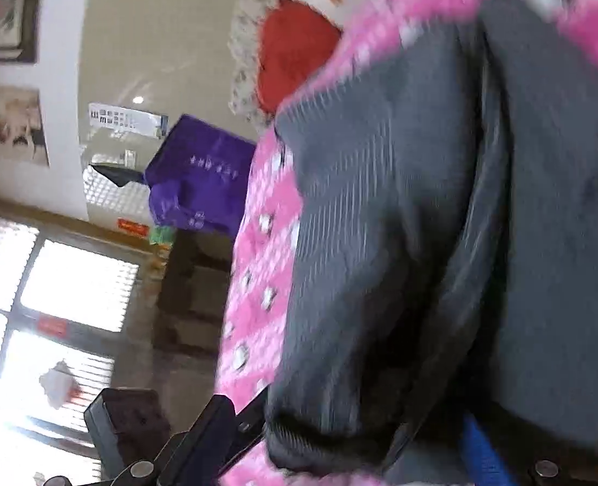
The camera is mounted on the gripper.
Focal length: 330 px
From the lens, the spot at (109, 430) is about 17.2cm away.
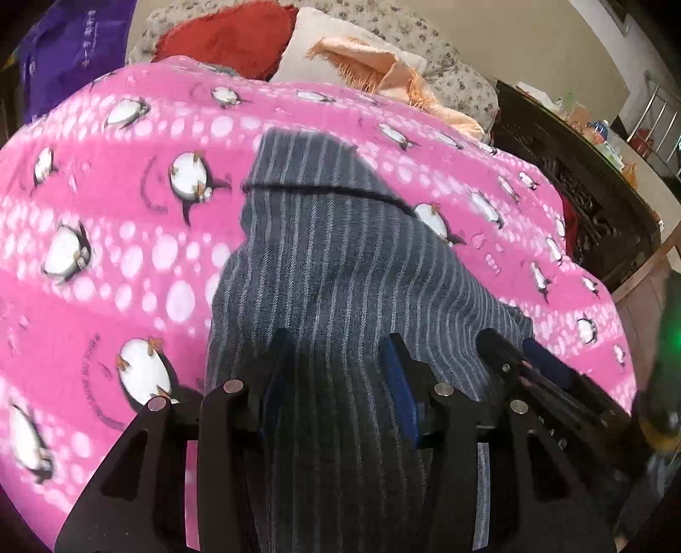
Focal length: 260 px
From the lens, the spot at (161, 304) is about 12.2cm away.
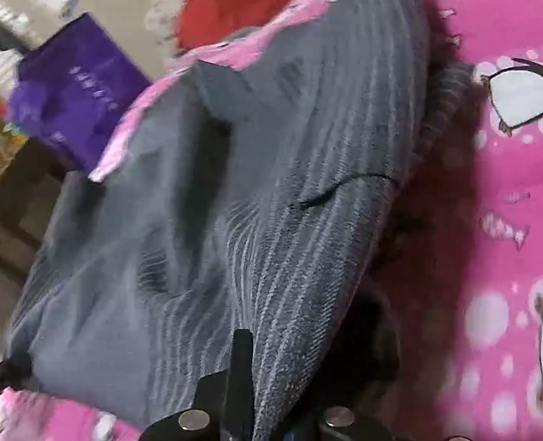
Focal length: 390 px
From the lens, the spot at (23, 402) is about 35.7cm away.
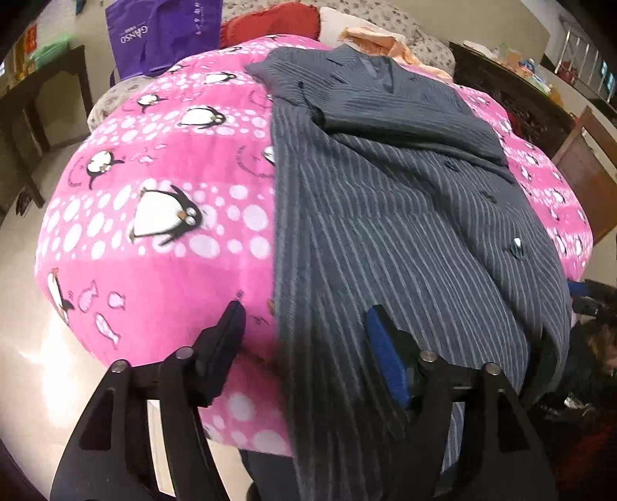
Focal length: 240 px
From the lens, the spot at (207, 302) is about 11.2cm away.
